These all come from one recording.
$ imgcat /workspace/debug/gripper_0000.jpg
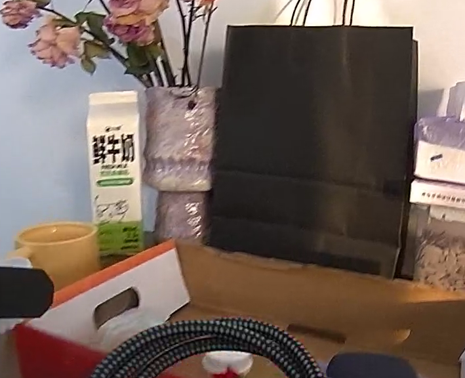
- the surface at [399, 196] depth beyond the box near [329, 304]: 109 mm
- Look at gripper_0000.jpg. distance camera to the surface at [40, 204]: 989 mm
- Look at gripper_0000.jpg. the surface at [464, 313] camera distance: 392 mm
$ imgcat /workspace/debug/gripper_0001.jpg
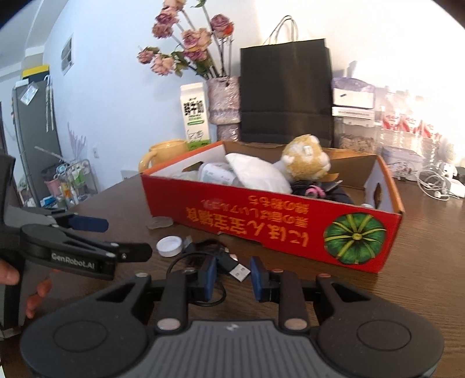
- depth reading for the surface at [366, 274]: 181 mm
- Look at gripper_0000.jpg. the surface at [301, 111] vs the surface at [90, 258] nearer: the surface at [90, 258]
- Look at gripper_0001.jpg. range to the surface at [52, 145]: 1883 mm
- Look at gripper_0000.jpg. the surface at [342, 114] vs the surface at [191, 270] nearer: the surface at [191, 270]
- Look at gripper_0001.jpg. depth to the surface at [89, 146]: 1448 mm
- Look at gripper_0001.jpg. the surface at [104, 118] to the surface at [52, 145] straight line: 1557 mm
